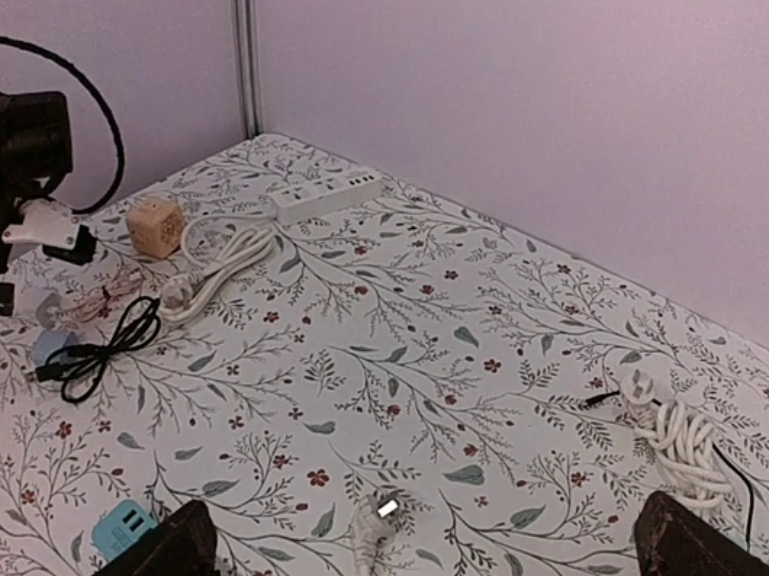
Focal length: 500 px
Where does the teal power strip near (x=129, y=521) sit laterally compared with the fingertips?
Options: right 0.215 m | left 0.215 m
left 0.215 m
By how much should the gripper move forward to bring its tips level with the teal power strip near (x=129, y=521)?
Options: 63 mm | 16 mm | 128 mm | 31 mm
128 mm
